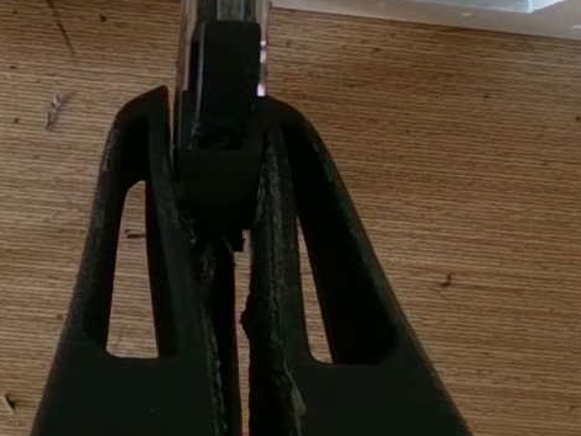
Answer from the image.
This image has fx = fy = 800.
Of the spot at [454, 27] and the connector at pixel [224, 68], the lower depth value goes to the connector at pixel [224, 68].
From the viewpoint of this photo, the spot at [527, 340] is 6.8 inches away.
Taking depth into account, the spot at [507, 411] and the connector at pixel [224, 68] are 3.8 inches apart.
